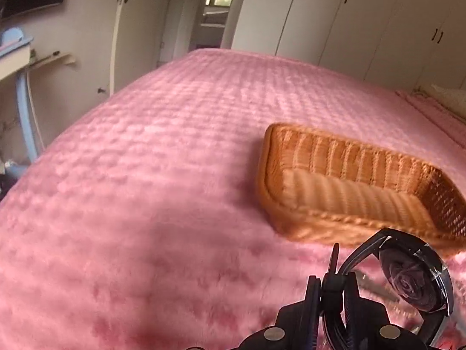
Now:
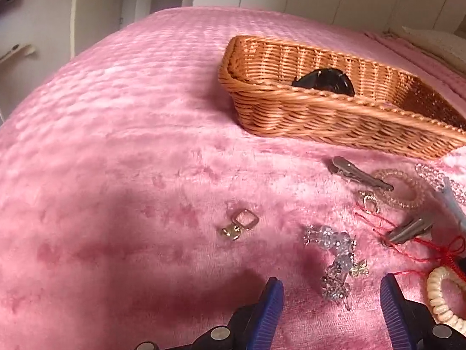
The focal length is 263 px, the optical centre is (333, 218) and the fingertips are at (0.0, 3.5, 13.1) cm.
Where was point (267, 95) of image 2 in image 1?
[298, 220]
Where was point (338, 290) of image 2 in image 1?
out of view
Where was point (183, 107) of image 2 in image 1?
[221, 198]
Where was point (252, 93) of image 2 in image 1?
[285, 215]
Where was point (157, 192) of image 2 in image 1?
[202, 292]
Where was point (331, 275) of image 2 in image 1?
out of view
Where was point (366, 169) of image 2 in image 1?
[379, 279]
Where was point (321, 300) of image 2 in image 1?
out of view
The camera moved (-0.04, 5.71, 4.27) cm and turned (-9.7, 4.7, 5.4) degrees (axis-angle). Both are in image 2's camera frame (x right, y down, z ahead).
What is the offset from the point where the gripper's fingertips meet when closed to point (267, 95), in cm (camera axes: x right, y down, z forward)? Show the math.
In image 1: (298, 220)
Lens distortion: too large to triangulate
Depth by eye ~ 16.7 cm
Right of the camera ~ -4.7 cm
Down from the camera ~ -8.6 cm
Offset = (right, down, depth) - fingertips = (-4.7, -8.6, 16.7) - (0.0, 3.5, 13.1) = (-4.7, -12.1, 3.6) cm
If I closed now, would that point be between the fingertips? no
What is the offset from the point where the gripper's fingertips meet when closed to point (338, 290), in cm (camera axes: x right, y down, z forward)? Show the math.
In image 1: out of view, so can't triangulate
Depth by eye ~ 14.6 cm
Right of the camera = (x - centre x) * depth / focal length = (338 - 333) * 14.6 / 263 = 0.3 cm
Down from the camera = (y - centre y) * depth / focal length = (290 - 218) * 14.6 / 263 = 4.0 cm
Offset = (right, down, depth) - fingertips = (0.3, 4.0, 14.6) - (0.0, 3.5, 13.1) = (0.3, 0.5, 1.5) cm
If I closed now, would that point be between the fingertips? maybe
